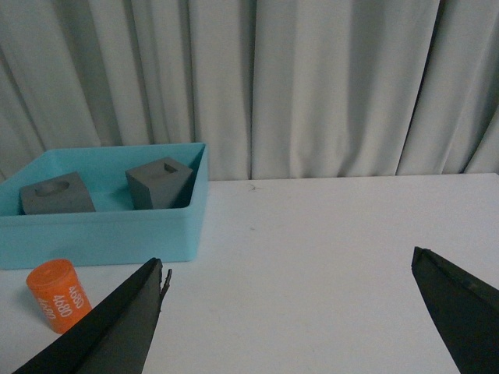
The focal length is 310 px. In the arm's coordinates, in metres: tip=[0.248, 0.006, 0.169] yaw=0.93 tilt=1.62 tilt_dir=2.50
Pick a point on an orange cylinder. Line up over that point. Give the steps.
Orange cylinder: at (54, 284)
Where the gripper would land: below the image
Gap right in the image ~ -0.236 m
Gap up in the image ~ 0.182 m
Image right, in the arm's axes = (cos(yaw), sin(yaw)) = (cos(0.93), sin(0.93)) = (0.598, 0.802)
Image up, in the arm's axes = (-sin(yaw), cos(yaw)) = (-0.802, 0.598)
Move = gap right * image right + gap up * image up = -0.236 * (0.598, 0.802) + 0.182 * (-0.802, 0.598) = (-0.287, -0.080) m
Goal = tip + move = (0.248, 0.006) + (-0.287, -0.080) = (-0.039, -0.074) m
Distance to move = sqrt((-0.287)**2 + (-0.080)**2) = 0.298 m
Already lined up (within 0.02 m)? 0.298 >= 0.02, so no
